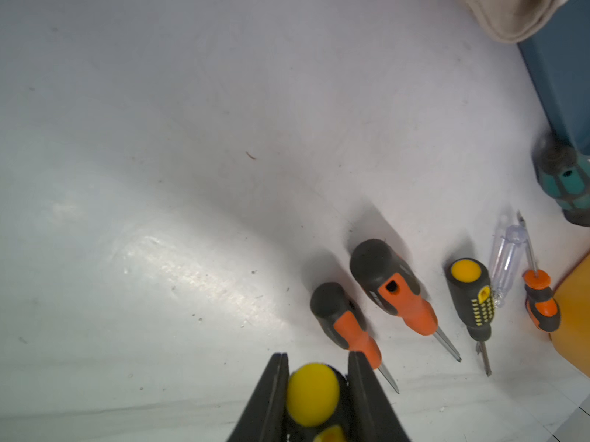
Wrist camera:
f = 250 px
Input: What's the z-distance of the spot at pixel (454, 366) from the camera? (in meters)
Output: 0.244 meters
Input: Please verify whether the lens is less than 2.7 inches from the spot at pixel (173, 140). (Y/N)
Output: N
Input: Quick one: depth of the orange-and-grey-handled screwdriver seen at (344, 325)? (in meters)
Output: 0.137 meters
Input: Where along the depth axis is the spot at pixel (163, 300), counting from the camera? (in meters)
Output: 0.127 meters
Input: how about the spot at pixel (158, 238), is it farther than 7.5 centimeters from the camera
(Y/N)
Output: Y
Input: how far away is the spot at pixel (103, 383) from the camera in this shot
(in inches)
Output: 5.2 inches
